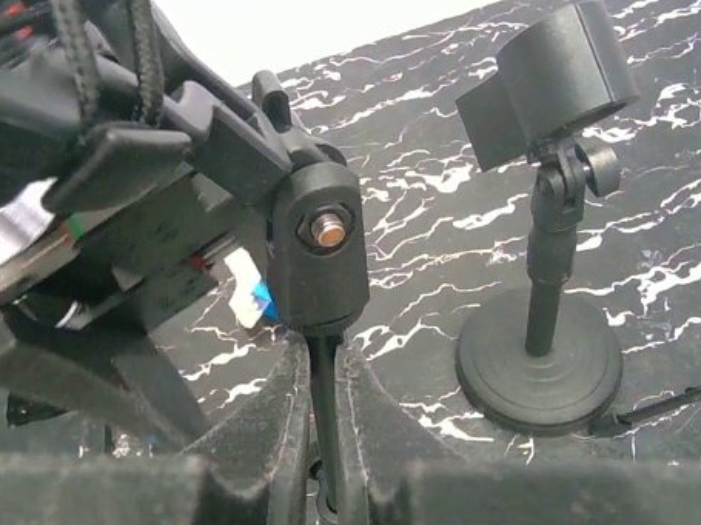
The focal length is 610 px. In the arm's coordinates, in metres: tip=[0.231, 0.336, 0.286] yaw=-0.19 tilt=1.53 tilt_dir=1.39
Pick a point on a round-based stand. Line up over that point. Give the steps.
Round-based stand: pixel (547, 394)
Spot straight below the gripper: (324, 357)
Offset right in the image ≈ 0.096 m
Offset up in the image ≈ 0.105 m (measured parallel to the ground, though from here the point appears below the landing spot)
Image right, in the arm's axes = (cos(yaw), sin(yaw)) = (cos(-0.19), sin(-0.19)) = (0.982, -0.189)
Image up, in the arm's axes = (-sin(yaw), cos(yaw)) = (0.189, 0.982)
Move = offset right * image right + offset up * image up = 0.096 * (0.982, -0.189) + 0.105 * (0.189, 0.982) = (0.114, 0.085) m
New position = tip + move = (0.231, 0.336) + (0.114, 0.085) = (0.345, 0.421) m
Distance to move = sqrt(0.114^2 + 0.085^2) = 0.142 m
Lined up before the move (within 0.02 m)? 0.142 >= 0.02, so no
